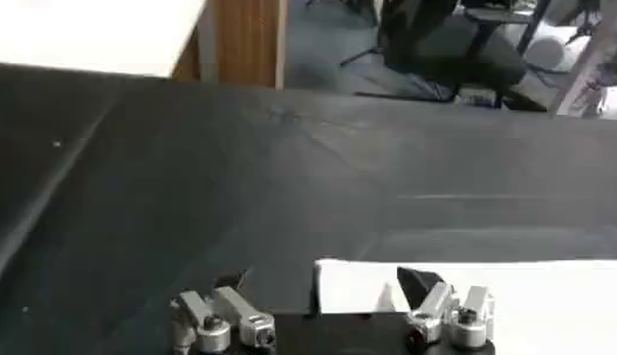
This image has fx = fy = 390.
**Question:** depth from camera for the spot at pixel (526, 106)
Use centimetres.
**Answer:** 222.2 centimetres from the camera.

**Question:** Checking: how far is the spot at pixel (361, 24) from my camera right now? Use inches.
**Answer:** Roughly 118.3 inches from the viewpoint.

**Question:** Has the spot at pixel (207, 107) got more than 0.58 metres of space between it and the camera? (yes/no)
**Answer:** no

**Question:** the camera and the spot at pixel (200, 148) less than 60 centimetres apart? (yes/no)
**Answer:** yes

